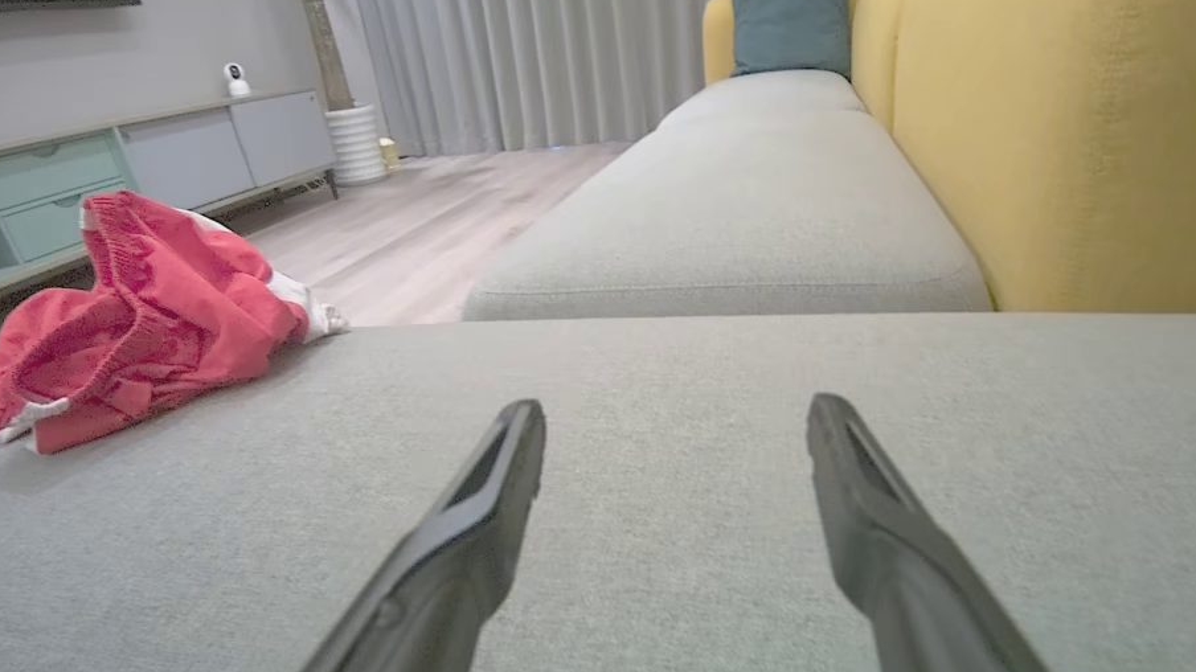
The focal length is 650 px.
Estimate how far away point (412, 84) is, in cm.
384.7
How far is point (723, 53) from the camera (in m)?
2.67
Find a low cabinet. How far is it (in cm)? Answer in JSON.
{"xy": [57, 193], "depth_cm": 187.9}
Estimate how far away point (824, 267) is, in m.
0.63
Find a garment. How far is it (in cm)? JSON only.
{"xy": [128, 319], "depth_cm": 40.9}
